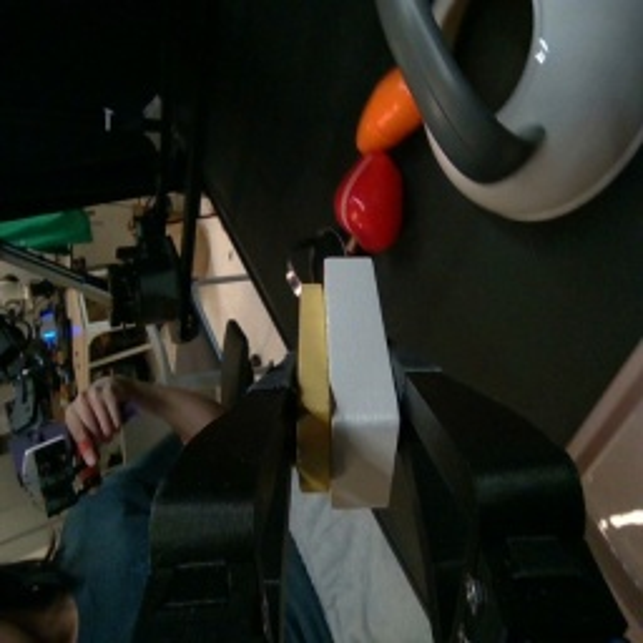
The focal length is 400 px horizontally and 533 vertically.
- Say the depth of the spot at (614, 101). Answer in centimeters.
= 20.1
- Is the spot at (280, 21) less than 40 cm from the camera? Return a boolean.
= False
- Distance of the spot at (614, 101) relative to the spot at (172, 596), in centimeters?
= 25.2
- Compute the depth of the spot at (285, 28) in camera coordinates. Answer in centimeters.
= 53.9
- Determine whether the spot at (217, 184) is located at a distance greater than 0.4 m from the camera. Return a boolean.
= True
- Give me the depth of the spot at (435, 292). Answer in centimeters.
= 34.7
